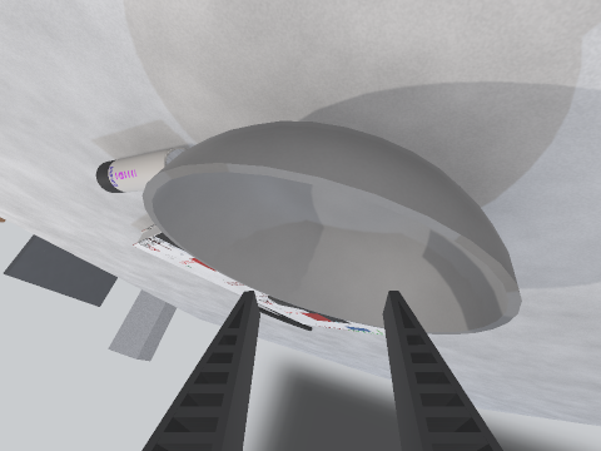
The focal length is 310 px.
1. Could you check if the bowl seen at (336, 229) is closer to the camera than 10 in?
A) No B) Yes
B
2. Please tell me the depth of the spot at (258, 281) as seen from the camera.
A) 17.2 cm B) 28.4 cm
A
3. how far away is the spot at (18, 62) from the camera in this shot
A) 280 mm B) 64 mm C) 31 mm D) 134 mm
D
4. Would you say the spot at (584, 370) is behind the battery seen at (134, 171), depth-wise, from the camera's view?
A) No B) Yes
B
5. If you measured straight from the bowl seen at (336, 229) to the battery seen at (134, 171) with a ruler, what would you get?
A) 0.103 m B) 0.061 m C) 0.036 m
A
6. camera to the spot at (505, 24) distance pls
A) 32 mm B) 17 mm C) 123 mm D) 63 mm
D
